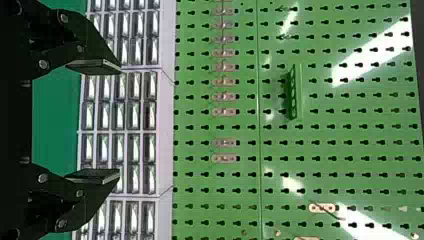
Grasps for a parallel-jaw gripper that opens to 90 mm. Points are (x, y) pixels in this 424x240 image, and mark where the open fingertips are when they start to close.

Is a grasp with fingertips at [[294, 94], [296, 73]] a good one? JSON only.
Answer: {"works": false, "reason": "too_narrow"}

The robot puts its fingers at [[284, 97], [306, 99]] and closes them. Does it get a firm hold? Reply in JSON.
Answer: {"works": true}

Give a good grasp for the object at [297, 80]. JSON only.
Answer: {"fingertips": [[286, 92], [304, 91]]}

